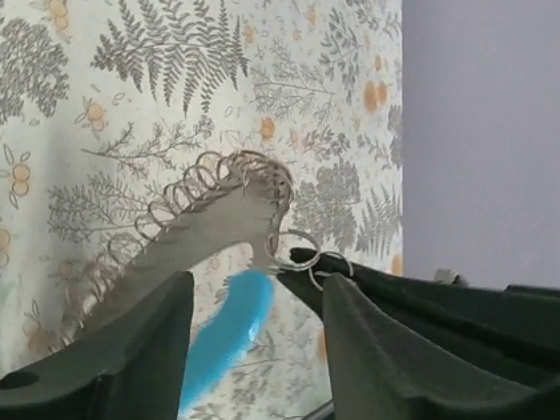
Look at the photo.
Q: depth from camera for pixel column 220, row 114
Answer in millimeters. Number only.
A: 404
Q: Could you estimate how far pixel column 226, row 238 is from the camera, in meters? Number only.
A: 0.215
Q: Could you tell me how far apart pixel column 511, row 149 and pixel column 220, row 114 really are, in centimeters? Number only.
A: 48.4
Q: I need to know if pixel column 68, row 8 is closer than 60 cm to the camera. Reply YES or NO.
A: YES
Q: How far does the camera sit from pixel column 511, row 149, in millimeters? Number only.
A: 720
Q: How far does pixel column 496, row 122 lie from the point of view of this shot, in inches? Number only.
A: 28.7
